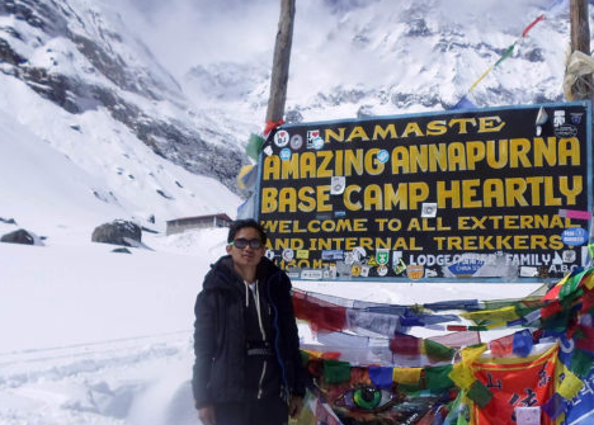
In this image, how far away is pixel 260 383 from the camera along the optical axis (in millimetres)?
3159

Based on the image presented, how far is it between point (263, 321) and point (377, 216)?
1.53m

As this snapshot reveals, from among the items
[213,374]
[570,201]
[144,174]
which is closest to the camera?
[213,374]

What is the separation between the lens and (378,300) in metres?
10.8

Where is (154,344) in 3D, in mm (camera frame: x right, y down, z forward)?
(-1486, 1386, 5880)

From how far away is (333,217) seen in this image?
14.8 feet

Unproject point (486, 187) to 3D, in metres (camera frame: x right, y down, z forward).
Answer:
(1.42, -0.19, 4.05)

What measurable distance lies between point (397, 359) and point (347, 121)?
1.96m

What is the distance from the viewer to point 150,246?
98.9ft

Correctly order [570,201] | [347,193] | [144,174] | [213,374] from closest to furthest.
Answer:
[213,374] < [570,201] < [347,193] < [144,174]

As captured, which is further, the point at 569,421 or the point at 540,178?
the point at 540,178

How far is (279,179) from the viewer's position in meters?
4.78

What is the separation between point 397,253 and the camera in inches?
168

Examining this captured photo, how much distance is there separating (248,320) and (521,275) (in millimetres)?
1997

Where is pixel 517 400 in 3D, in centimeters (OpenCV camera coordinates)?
(144, 123, 345)

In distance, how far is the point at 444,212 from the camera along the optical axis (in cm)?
415

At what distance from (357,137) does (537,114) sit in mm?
1382

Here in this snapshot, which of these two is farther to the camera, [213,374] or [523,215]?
[523,215]

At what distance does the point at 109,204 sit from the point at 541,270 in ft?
152

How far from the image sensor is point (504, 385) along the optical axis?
3.49 meters

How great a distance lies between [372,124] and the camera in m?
4.50

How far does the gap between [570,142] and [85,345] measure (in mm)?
4901

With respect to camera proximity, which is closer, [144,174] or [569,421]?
[569,421]
